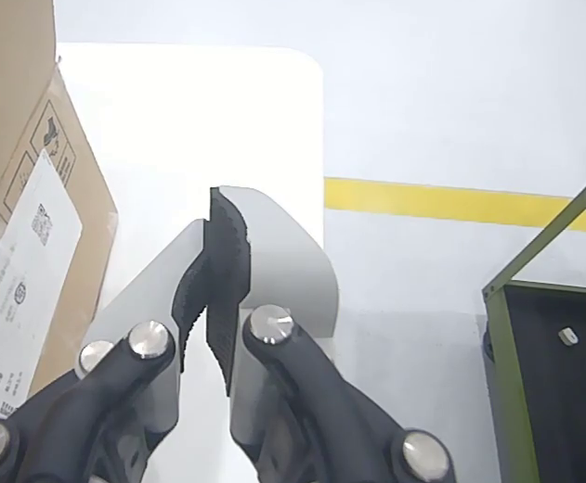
Input: From the camera's point of view, is the spot at pixel <52, 263> more than 0.2m away?
Output: Yes
Input: What's the range from the camera to the spot at pixel <509, 309>?
Output: 0.918m
Input: Distance to the spot at pixel <230, 71> exceeds distance to the spot at pixel <20, 32> by how much?
Output: 0.304m
Input: For this image, determine the depth of the spot at pixel <458, 244>.
Output: 1.131m
Input: From the camera's viewpoint, is the spot at pixel <469, 234> closer in than the spot at pixel <165, 123>?
Output: No
